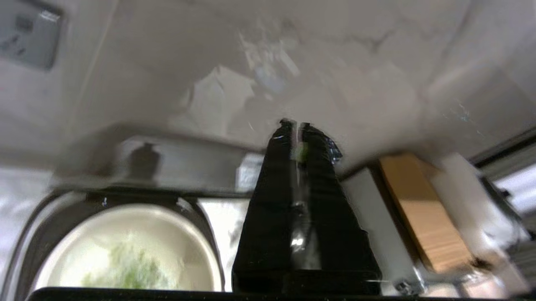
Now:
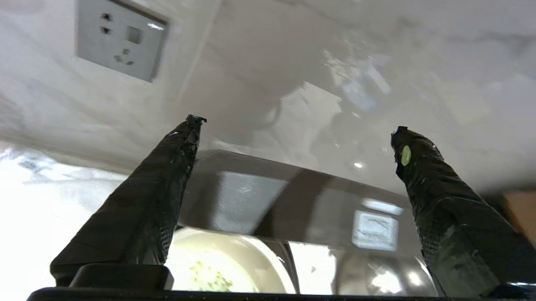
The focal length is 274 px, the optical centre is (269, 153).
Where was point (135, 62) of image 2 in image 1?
[27, 51]
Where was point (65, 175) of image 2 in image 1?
out of view
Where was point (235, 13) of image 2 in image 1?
[135, 6]
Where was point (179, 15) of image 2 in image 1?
[75, 7]
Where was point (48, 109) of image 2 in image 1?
out of view
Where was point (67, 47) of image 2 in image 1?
out of view
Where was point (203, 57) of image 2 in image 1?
[107, 47]
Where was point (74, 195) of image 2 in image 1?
out of view
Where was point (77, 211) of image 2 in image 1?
out of view
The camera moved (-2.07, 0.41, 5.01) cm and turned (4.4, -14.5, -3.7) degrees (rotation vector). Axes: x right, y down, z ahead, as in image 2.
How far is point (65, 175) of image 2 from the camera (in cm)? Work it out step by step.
In image 1: out of view, so can't triangulate
Estimated depth ≈ 44.7 cm
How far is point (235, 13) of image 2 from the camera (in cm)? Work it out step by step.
In image 1: (135, 6)
Lens distortion: small
Corrected for the turn = (135, 6) rotated by (-4.4, 14.5, 3.7) degrees = (224, 37)
Parallax in y = 37 - 13 = 24 px
Pixels from centre = 37 - 153 = -116 px
Depth = (focal length · move down - pixels from centre · move ahead) / parallax = (274 · 0.41 - (-116) · 5.01) / 24 = (112.34 - (-581.16)) / 24 = 693.5 / 24 = 28.9 cm
